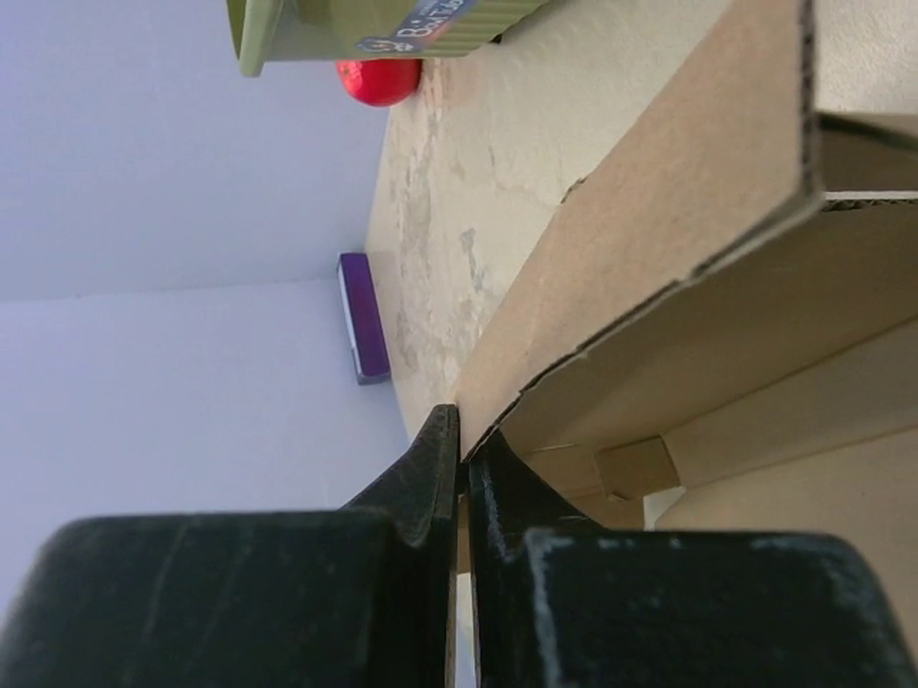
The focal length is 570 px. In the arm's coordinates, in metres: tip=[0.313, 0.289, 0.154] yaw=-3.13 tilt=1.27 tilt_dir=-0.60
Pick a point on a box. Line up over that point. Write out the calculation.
Box: at (725, 344)
Spot straight below the gripper: (793, 369)
Offset right in the picture ≈ 0.008 m (measured in the arm's xy plane; from this camera angle, the point appears left of the landing spot)
Offset up in the picture ≈ 0.015 m
Picture right, in the arm's axes = (cos(yaw), sin(yaw)) = (cos(-3.13), sin(-3.13)) = (-1.000, -0.012)
Picture up, in the arm's axes = (-sin(yaw), cos(yaw)) = (0.012, -1.000)
Move = offset right × picture right + offset up × picture up = 0.008 × (-1.000, -0.012) + 0.015 × (0.012, -1.000) = (-0.008, -0.015) m
Goal = tip + move = (0.313, 0.289) + (-0.008, -0.015) = (0.305, 0.274) m
Distance to move = √((-0.008)² + (-0.015)²) = 0.017 m
Already lined up (within 0.02 m)? 0.017 < 0.02, so yes
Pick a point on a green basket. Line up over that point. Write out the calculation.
Green basket: at (273, 29)
Spot straight below the gripper: (793, 369)
Offset right in the picture ≈ -0.170 m
Offset up in the picture ≈ 0.128 m
Picture right, in the arm's axes = (cos(yaw), sin(yaw)) = (cos(-3.13), sin(-3.13)) = (-1.000, -0.012)
Picture up, in the arm's axes = (-sin(yaw), cos(yaw)) = (0.012, -1.000)
Move = offset right × picture right + offset up × picture up = -0.170 × (-1.000, -0.012) + 0.128 × (0.012, -1.000) = (0.172, -0.126) m
Goal = tip + move = (0.313, 0.289) + (0.172, -0.126) = (0.485, 0.163) m
Distance to move = √(0.172² + (-0.126)²) = 0.213 m
Already lined up (within 0.02 m)? 0.213 ≥ 0.02, so no
